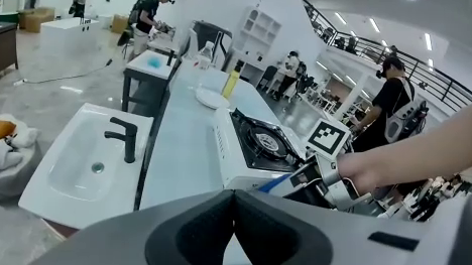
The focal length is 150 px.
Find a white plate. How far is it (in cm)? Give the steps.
Location: (208, 97)
Edges: (196, 91), (226, 106)
Size in pixels = √((226 - 196)² + (106 - 91)²) = 34 px
Real size ≈ 15.2 cm
Depth = focal length · real size / size in pixels = 150 · 15.2 / 34 = 67.1 cm
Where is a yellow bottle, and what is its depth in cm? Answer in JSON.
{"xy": [232, 80], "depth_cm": 71.3}
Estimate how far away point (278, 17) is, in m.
3.458
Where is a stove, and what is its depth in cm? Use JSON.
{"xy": [257, 151], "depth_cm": 37.1}
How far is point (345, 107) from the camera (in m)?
4.621
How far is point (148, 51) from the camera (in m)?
1.704
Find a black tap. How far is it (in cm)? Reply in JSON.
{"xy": [129, 135], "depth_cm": 47.4}
